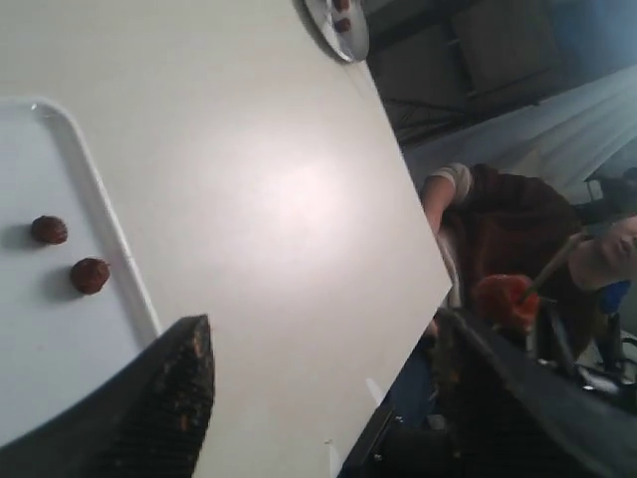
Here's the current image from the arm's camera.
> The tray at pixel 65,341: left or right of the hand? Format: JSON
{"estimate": "left"}
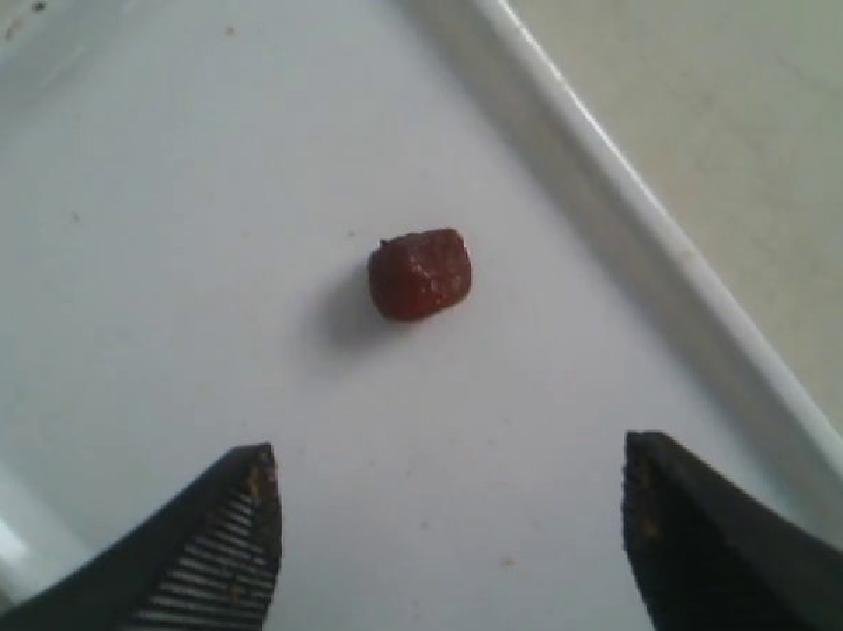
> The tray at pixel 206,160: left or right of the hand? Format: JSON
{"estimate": "left"}
